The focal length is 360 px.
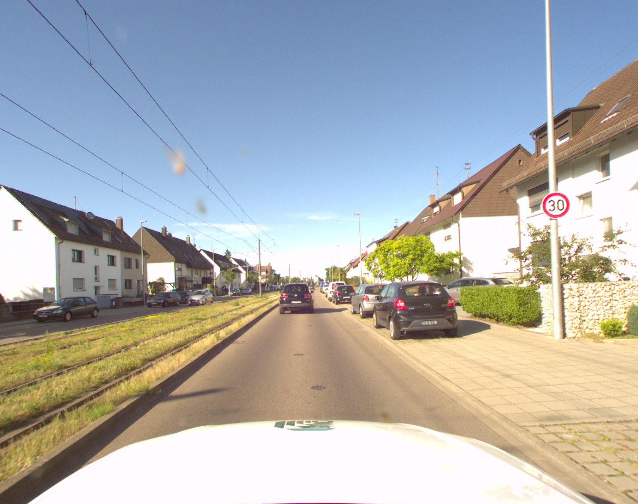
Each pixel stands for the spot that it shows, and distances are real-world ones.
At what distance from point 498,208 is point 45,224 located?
38.9m

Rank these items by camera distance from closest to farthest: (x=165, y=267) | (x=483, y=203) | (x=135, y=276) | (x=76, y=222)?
1. (x=483, y=203)
2. (x=76, y=222)
3. (x=135, y=276)
4. (x=165, y=267)

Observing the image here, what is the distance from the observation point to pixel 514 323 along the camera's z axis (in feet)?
35.9

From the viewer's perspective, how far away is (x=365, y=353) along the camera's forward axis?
7837 mm

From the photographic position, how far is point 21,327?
16586 mm

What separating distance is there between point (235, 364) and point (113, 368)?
2.18 m

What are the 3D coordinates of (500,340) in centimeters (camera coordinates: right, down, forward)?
(411, 202, 835)

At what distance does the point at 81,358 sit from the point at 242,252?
120 ft

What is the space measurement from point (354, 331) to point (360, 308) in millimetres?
4124

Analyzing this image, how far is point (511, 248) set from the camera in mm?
27713

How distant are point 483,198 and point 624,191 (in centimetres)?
1413

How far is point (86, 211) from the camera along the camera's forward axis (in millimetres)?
42886

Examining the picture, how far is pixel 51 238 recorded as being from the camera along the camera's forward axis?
31.8 m

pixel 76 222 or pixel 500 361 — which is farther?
pixel 76 222

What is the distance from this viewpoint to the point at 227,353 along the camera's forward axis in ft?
26.2

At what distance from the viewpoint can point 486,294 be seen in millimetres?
11941

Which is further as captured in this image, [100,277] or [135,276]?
[135,276]

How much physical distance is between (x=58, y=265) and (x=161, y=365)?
3361cm

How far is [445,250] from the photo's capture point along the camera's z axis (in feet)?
103

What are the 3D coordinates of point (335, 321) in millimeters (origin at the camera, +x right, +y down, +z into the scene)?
(641, 2814, 14511)

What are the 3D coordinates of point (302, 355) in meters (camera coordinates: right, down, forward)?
(-0.37, 2.20, 7.61)

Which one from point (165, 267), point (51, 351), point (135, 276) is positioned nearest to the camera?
point (51, 351)

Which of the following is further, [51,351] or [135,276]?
[135,276]
